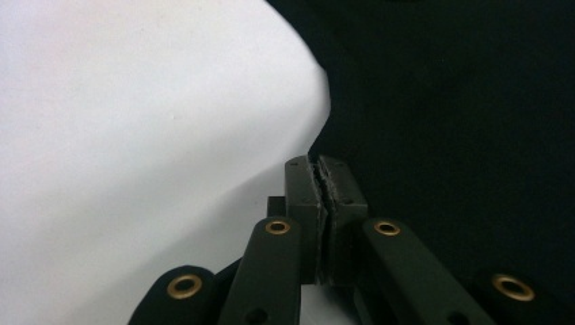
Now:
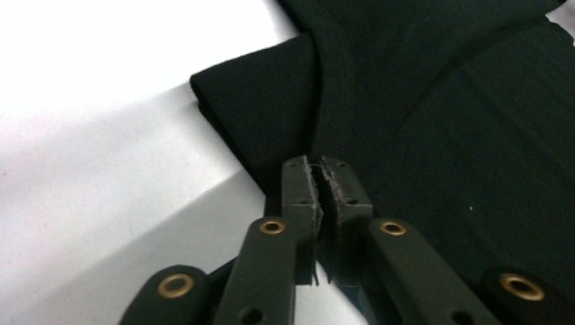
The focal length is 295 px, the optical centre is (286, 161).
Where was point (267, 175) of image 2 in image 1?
moved
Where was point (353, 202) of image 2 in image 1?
on the gripper
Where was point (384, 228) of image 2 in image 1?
on the gripper
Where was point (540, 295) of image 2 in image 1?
on the gripper
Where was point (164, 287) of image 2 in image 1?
on the gripper
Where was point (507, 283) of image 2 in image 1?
on the gripper
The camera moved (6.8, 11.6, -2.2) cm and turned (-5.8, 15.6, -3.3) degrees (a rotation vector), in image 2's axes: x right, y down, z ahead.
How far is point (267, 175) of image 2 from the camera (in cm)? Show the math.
In image 1: it moved, so can't triangulate
Depth ≈ 10.2 cm
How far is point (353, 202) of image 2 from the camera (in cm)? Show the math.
In image 1: it moves with the camera, so can't triangulate
Depth ≈ 7.5 cm
